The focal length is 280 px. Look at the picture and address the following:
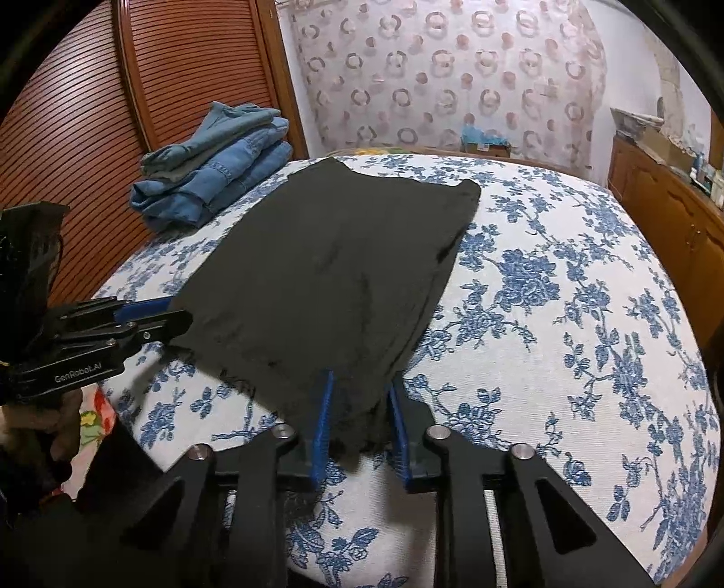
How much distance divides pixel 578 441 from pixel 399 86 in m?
2.208

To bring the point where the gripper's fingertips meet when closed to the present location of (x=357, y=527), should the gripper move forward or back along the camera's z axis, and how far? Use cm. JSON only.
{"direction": "back", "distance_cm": 4.0}

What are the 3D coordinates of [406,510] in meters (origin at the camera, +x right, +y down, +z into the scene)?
(0.020, 0.083, 0.092)

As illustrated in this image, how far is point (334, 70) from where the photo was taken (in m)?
1.585

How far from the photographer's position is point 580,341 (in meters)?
0.130

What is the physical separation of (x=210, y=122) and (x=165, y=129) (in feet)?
1.869

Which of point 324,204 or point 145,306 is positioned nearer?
point 145,306

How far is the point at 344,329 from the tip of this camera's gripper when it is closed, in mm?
40

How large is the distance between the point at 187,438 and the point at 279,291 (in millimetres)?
115

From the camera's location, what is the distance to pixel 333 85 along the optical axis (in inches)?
66.12

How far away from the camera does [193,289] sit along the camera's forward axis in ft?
0.697

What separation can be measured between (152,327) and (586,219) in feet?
1.319

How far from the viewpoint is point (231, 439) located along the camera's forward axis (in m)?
0.125

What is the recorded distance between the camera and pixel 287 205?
0.892 ft

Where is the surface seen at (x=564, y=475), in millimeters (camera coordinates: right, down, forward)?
(93, 75, 84)

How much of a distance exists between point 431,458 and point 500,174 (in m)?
0.367

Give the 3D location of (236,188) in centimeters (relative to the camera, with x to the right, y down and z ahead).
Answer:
(-18.1, -17.8, 36.5)

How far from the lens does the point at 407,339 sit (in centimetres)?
14.8

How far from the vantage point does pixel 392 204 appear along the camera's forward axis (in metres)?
0.250

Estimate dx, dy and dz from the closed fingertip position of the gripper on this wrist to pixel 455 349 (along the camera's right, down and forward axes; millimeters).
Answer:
(51, -14, 16)

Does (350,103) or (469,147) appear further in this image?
(350,103)

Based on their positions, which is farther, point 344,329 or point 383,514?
point 344,329

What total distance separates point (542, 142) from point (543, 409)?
6.958ft

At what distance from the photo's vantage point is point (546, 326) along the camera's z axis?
5.62 inches

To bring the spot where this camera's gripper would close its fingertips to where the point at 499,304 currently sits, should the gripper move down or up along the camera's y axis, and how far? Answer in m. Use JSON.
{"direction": "up", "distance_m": 0.039}

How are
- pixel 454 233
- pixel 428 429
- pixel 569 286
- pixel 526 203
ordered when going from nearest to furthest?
pixel 428 429 → pixel 569 286 → pixel 454 233 → pixel 526 203

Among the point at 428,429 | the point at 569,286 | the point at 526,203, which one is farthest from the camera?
the point at 526,203
